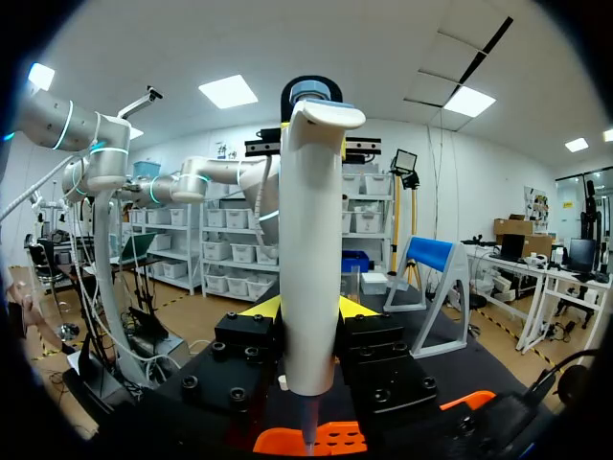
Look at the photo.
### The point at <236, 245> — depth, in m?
2.32

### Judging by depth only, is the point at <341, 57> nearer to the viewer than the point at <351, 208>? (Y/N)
Y

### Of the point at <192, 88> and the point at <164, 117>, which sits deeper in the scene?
point at <164, 117>

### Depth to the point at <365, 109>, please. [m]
2.41

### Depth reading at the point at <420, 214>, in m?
2.55

